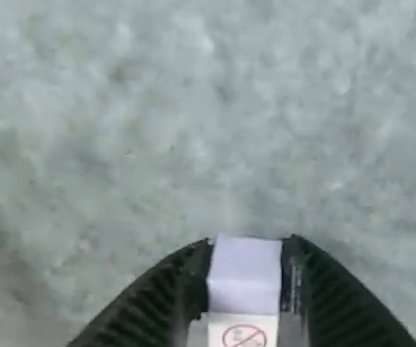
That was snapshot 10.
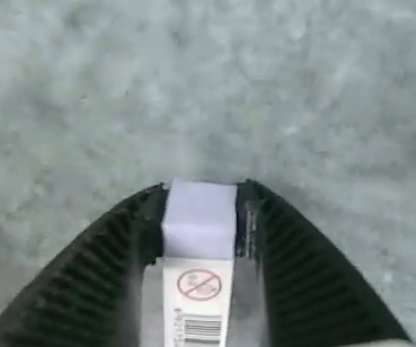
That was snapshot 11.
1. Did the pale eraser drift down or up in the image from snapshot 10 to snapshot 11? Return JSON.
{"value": "up"}
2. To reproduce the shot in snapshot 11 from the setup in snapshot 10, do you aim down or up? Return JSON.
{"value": "down"}
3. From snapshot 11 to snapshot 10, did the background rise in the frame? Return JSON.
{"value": "no"}
